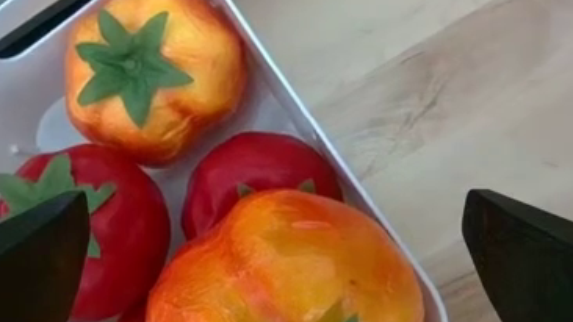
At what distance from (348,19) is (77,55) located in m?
0.132

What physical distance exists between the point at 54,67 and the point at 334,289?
0.568 ft

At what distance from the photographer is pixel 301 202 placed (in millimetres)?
148

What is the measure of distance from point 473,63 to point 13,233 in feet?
0.719

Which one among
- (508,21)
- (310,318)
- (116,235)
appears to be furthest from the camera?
(508,21)

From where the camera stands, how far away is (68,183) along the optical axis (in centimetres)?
17.8

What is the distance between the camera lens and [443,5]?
0.248 meters

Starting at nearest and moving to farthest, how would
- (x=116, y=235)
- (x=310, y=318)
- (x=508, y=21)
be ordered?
(x=310, y=318) < (x=116, y=235) < (x=508, y=21)

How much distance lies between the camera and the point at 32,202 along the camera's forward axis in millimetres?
175

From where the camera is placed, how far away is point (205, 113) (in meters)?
0.200

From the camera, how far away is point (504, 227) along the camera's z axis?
0.324 ft

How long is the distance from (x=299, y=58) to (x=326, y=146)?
8.8 centimetres

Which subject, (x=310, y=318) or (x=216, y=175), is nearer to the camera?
(x=310, y=318)

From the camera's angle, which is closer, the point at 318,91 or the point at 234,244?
the point at 234,244

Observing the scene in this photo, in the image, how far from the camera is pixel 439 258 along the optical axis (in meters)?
0.241

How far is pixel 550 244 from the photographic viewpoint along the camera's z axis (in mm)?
88

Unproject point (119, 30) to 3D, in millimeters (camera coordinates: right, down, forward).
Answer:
(-65, -51, 189)

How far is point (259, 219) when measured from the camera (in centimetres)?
14.2

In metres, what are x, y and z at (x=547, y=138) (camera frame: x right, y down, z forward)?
(0.116, -0.011, 0.240)

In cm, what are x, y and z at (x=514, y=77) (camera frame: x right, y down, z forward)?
(10.4, -3.9, 24.3)

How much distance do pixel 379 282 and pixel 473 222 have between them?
0.036m

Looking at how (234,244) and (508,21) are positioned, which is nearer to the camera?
(234,244)

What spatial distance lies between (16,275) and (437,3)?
0.228 metres
